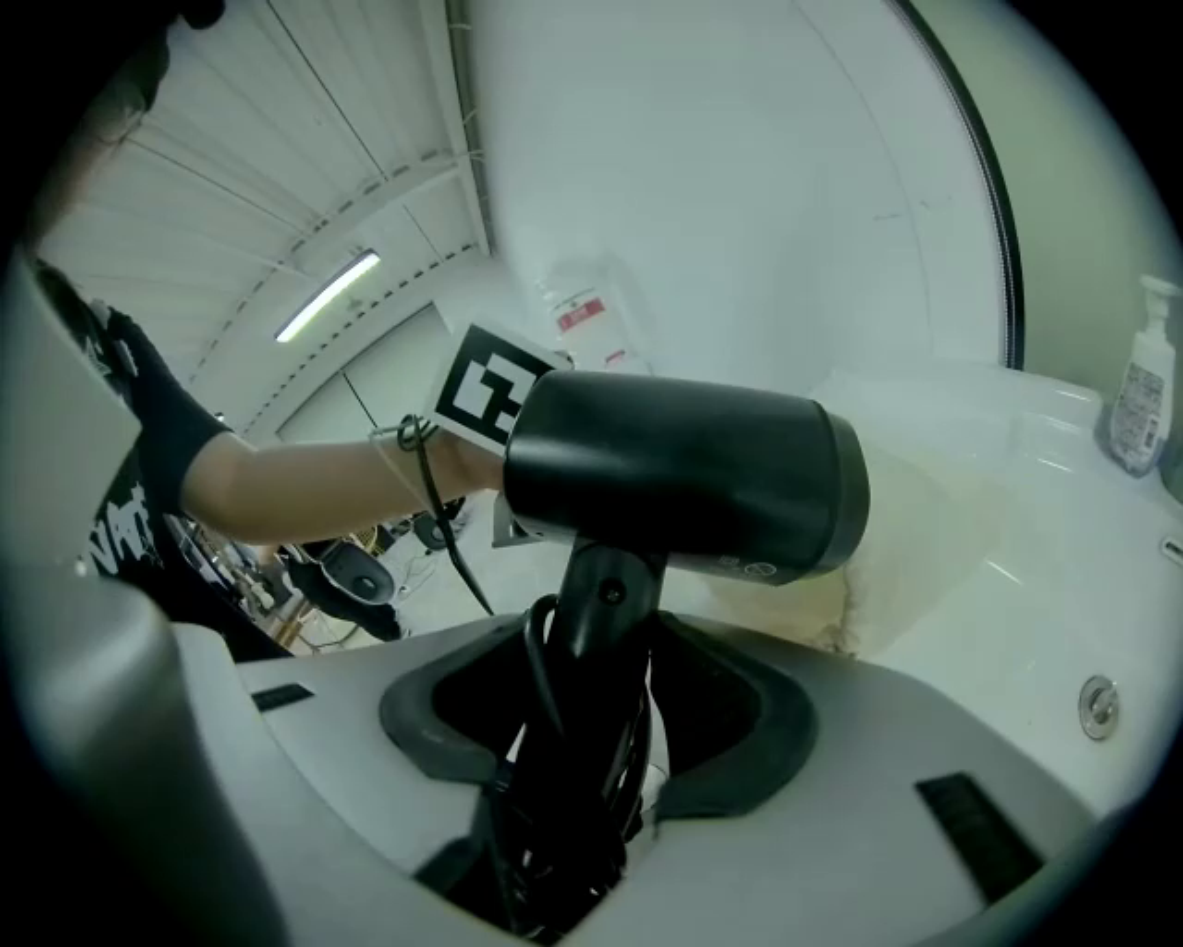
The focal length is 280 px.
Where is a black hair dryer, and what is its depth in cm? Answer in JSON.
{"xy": [684, 476], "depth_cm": 8.7}
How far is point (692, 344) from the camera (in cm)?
77.0
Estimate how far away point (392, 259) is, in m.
2.27
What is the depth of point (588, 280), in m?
0.98
